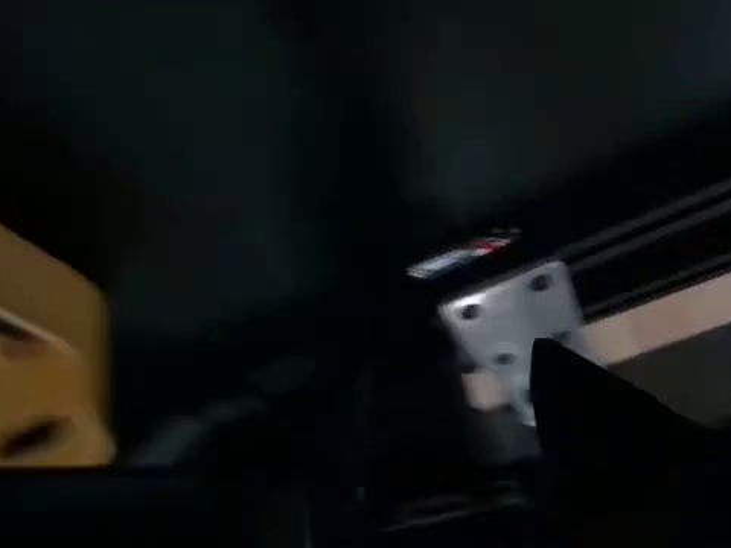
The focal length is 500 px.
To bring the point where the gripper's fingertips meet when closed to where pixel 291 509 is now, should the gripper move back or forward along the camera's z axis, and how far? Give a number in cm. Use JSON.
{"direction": "back", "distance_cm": 5.1}

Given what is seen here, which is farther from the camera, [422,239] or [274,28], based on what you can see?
[422,239]

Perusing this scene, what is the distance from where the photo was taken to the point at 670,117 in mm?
165

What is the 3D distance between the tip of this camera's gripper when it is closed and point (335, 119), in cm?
8.1

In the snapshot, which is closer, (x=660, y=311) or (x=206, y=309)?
(x=206, y=309)

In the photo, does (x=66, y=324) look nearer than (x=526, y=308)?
Yes

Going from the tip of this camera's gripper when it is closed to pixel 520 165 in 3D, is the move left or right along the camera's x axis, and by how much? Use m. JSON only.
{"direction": "right", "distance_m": 0.039}

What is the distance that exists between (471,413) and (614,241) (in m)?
0.089

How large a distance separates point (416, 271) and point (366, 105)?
7.7 cm

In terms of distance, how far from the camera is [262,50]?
0.131 m

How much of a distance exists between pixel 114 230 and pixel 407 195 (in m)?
0.101

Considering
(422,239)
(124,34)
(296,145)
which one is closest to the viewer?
(124,34)

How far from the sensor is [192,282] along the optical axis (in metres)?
0.196

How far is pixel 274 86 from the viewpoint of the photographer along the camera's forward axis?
0.139m

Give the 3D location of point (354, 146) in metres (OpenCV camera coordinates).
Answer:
(-0.003, -0.041, 0.158)

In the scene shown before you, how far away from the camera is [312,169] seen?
0.163 m

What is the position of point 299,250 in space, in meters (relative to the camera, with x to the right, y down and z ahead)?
(-0.025, -0.009, 0.191)

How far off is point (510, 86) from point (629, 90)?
4.2cm

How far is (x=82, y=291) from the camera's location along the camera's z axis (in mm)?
170

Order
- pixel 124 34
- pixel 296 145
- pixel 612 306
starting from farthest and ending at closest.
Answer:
pixel 612 306 → pixel 296 145 → pixel 124 34

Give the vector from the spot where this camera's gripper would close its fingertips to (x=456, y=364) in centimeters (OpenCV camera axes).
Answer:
(2.0, 1.8, 8.9)

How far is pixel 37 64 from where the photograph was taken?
0.126 meters

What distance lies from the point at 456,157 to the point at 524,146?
2.4 centimetres

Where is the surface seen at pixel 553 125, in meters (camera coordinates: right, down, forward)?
(0.063, -0.050, 0.162)

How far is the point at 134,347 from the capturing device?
22.4 cm

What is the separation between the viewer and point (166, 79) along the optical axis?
133 millimetres

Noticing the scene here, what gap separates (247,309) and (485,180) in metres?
0.113
